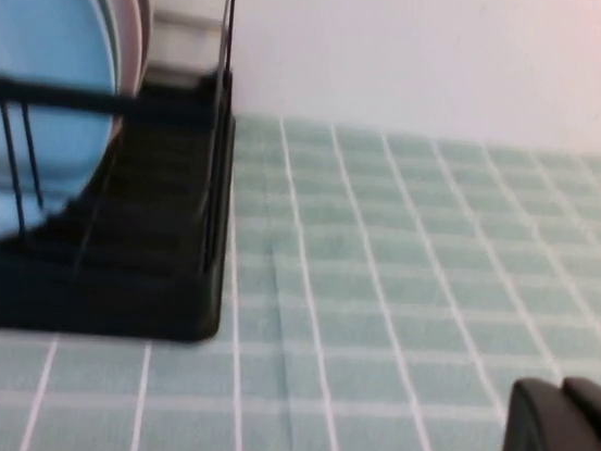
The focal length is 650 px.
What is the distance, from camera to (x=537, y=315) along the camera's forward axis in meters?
0.439

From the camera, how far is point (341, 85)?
0.597 meters

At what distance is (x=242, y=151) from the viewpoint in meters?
0.552

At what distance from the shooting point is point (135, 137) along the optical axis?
1.621 ft

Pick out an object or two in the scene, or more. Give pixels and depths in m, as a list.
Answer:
- green tiled table [384,290]: 0.433 m

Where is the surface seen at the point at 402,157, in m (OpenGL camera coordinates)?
(0.091, 0.061, -0.590)

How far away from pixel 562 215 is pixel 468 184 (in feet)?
0.260

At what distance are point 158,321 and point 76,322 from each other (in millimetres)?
44

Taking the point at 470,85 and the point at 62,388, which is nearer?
the point at 62,388

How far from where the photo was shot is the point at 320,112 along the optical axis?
0.610 m

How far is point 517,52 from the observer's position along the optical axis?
59.2 cm

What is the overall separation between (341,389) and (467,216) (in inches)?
8.88

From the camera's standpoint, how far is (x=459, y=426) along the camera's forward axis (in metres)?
0.350

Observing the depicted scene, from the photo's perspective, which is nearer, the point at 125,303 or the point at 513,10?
the point at 125,303

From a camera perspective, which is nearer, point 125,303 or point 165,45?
point 125,303

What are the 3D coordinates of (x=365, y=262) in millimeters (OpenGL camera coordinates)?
(45, -26, -454)

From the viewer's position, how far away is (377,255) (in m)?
0.464

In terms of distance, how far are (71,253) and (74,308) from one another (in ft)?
0.108
